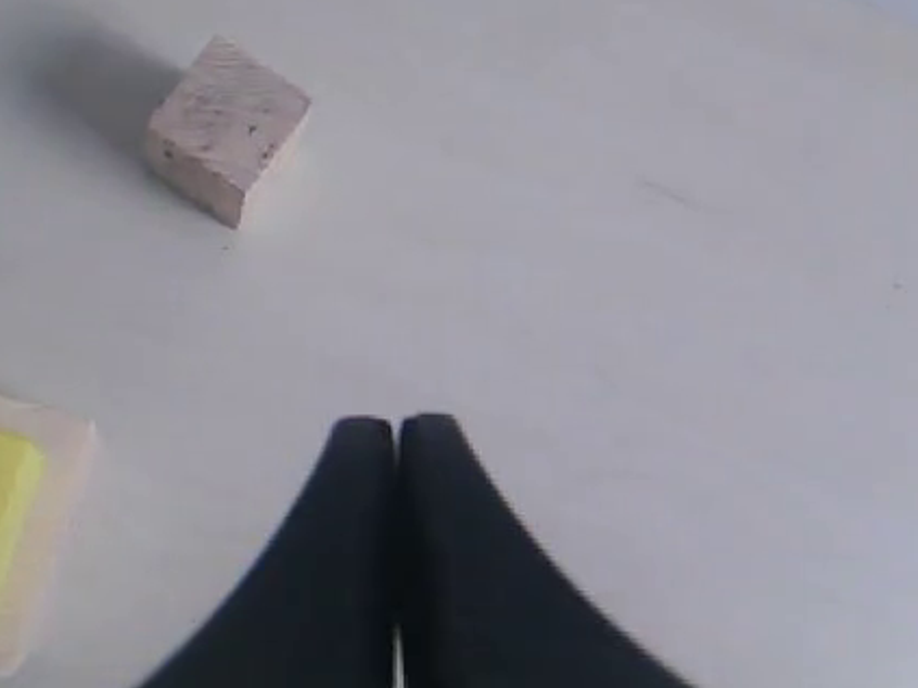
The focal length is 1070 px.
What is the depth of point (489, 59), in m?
0.51
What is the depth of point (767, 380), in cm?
48.9
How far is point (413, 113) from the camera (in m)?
0.50
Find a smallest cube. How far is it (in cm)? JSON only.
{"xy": [215, 137], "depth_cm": 42.1}
